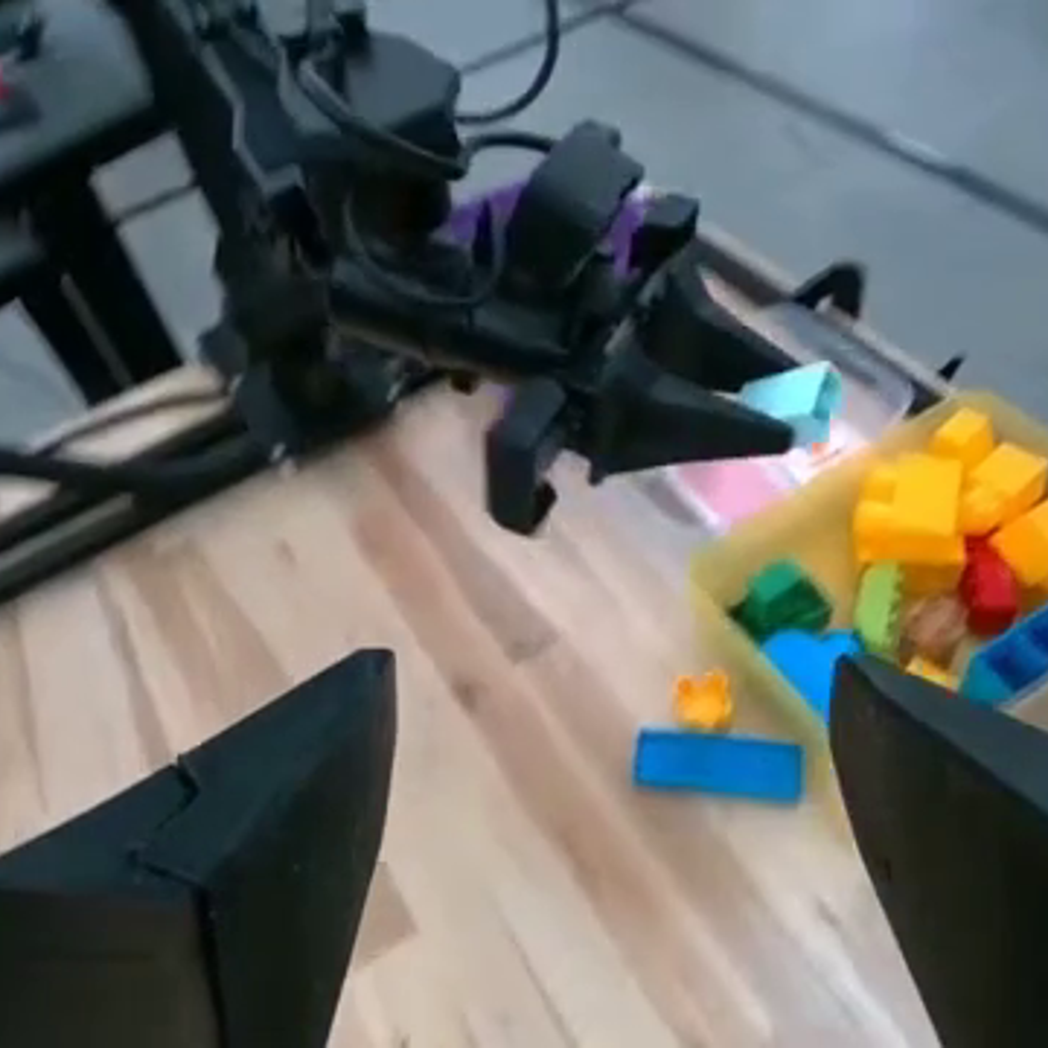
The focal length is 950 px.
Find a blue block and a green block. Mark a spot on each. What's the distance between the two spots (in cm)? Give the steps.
Blue block: pixel (697, 761), depth ≈ 55.4 cm
Green block: pixel (880, 592), depth ≈ 58.2 cm
Offset across the image ≈ 15.3 cm
Depth offset = 58.2 - 55.4 = 2.8 cm
Straight-line distance = √(offset across the image² + depth offset²) = √(15.3² + 2.8²) = 15.6 cm
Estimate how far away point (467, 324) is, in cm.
37.9
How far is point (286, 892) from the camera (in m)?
0.072
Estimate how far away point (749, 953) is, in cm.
49.2
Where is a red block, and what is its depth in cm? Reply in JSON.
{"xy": [988, 583], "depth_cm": 57.2}
